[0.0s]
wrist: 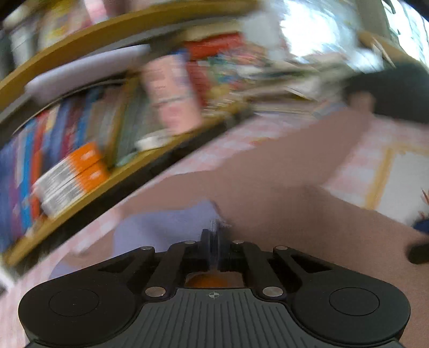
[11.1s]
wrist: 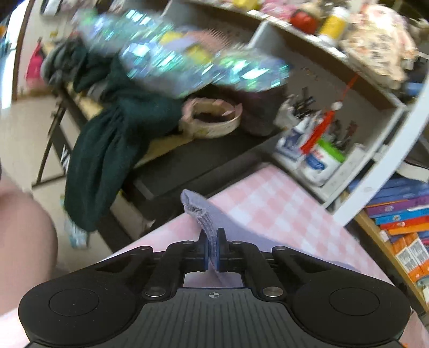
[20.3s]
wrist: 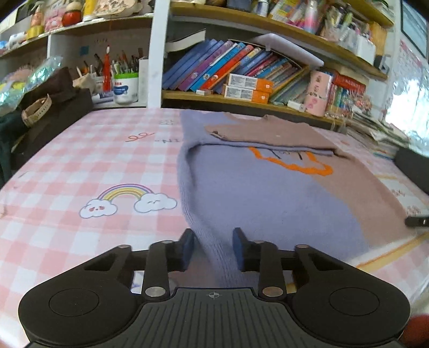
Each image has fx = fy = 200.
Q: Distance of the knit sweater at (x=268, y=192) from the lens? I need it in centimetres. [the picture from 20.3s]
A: 23 cm
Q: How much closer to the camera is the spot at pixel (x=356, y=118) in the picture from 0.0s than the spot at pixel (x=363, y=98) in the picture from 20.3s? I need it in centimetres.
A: 34 cm
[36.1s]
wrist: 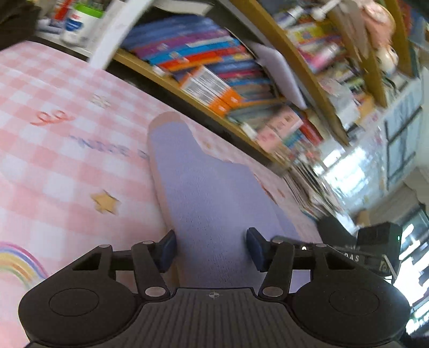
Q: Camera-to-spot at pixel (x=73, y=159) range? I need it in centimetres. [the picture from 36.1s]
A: 16 cm
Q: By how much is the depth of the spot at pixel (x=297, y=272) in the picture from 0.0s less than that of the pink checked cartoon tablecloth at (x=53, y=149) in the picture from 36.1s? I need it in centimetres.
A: 8 cm
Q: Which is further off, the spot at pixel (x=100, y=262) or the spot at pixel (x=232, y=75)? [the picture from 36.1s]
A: the spot at pixel (x=232, y=75)
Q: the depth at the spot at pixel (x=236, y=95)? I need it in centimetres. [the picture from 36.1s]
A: 50 cm
